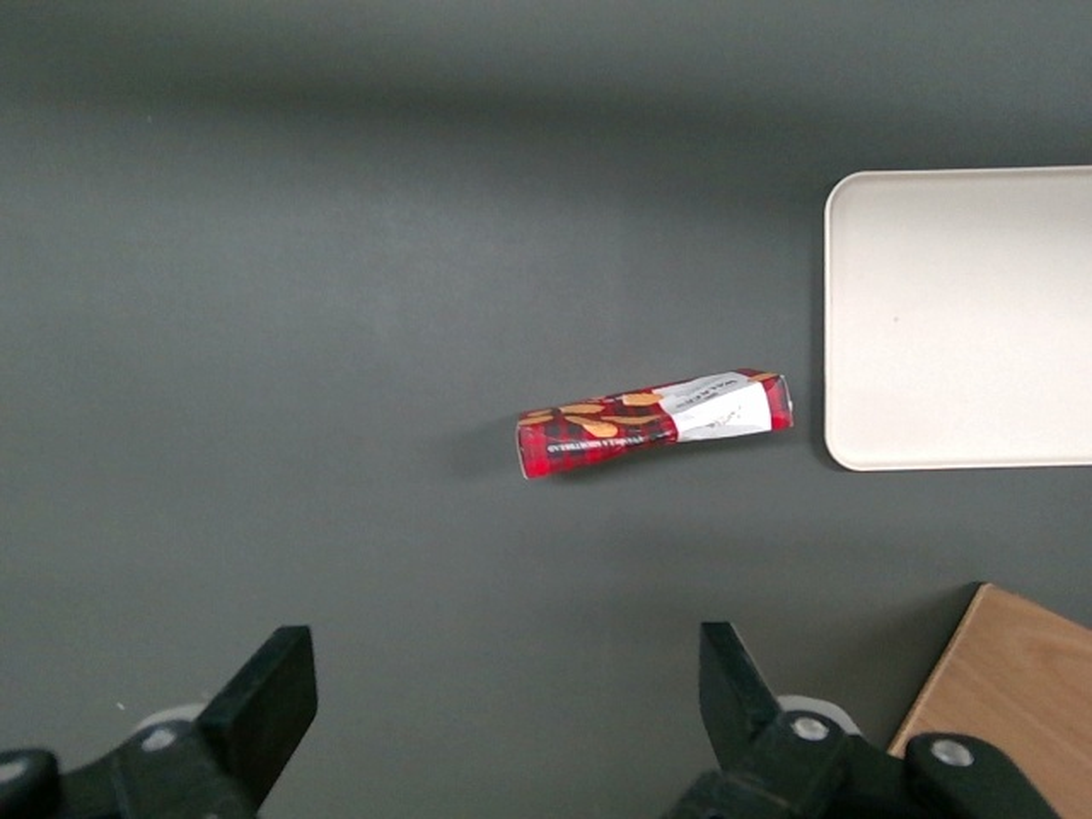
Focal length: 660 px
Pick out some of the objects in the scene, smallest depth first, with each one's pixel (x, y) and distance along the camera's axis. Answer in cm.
- red snack box: [741, 401], 49.9 cm
- brown wooden board: [1014, 674], 53.7 cm
- white tray: [959, 302], 59.1 cm

